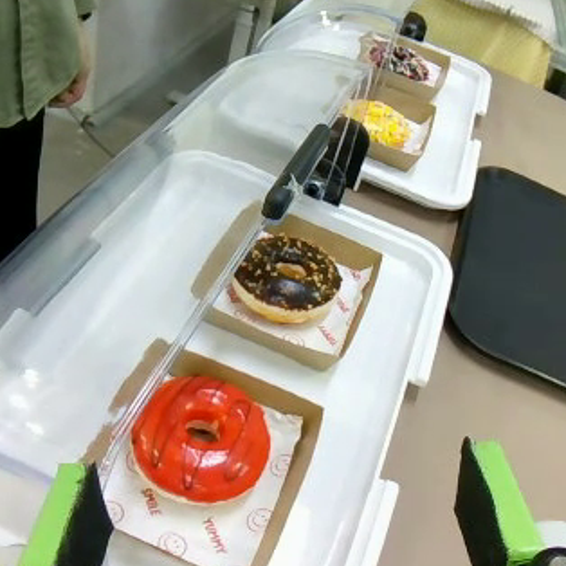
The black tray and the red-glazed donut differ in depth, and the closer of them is the red-glazed donut.
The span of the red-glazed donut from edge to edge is 8.8 centimeters.
